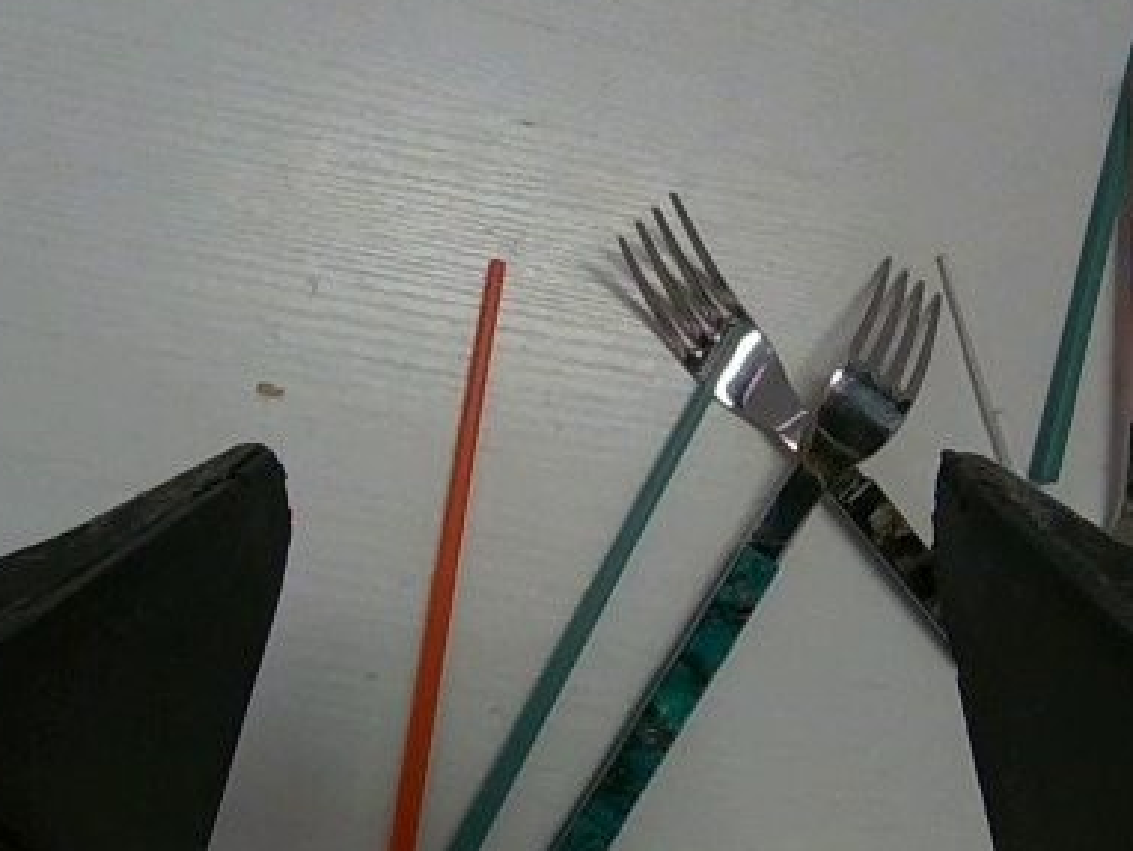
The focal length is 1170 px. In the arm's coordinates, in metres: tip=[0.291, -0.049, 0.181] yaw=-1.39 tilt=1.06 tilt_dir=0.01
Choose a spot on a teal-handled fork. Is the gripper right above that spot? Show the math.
Teal-handled fork: pixel (863, 409)
Where the gripper would land: (448, 499)
Offset right in the picture ≈ 0.110 m
Offset up in the picture ≈ 0.026 m
Picture right, in the arm's axes = (cos(yaw), sin(yaw)) = (cos(-1.39), sin(-1.39)) = (0.180, -0.984)
Picture up, in the arm's axes = (-sin(yaw), cos(yaw)) = (0.984, 0.180)
Move = offset right × picture right + offset up × picture up = 0.110 × (0.180, -0.984) + 0.026 × (0.984, 0.180) = (0.045, -0.104) m
New position = tip + move = (0.291, -0.049) + (0.045, -0.104) = (0.336, -0.153) m
Length of the move = √(0.045² + (-0.104)²) = 0.113 m
Lined up (within 0.02 m)? 0.113 ≥ 0.02, so no
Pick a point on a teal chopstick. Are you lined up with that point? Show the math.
Teal chopstick: pixel (1069, 367)
Where the gripper would land: (448, 499)
Offset right in the picture ≈ 0.188 m
Offset up in the picture ≈ 0.042 m
Picture right, in the arm's axes = (cos(yaw), sin(yaw)) = (cos(-1.39), sin(-1.39)) = (0.180, -0.984)
Picture up, in the arm's axes = (-sin(yaw), cos(yaw)) = (0.984, 0.180)
Move = offset right × picture right + offset up × picture up = 0.188 × (0.180, -0.984) + 0.042 × (0.984, 0.180) = (0.075, -0.177) m
New position = tip + move = (0.291, -0.049) + (0.075, -0.177) = (0.366, -0.226) m
Length of the move = √(0.075² + (-0.177)²) = 0.192 m
Lined up (within 0.02 m)? 0.192 ≥ 0.02, so no
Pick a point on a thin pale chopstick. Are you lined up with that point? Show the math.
Thin pale chopstick: pixel (976, 373)
Where the gripper would land: (448, 499)
Offset right in the picture ≈ 0.158 m
Offset up in the picture ≈ 0.039 m
Picture right, in the arm's axes = (cos(yaw), sin(yaw)) = (cos(-1.39), sin(-1.39)) = (0.180, -0.984)
Picture up, in the arm's axes = (-sin(yaw), cos(yaw)) = (0.984, 0.180)
Move = offset right × picture right + offset up × picture up = 0.158 × (0.180, -0.984) + 0.039 × (0.984, 0.180) = (0.067, -0.148) m
New position = tip + move = (0.291, -0.049) + (0.067, -0.148) = (0.358, -0.197) m
Length of the move = √(0.067² + (-0.148)²) = 0.162 m
Lined up (within 0.02 m)? 0.162 ≥ 0.02, so no
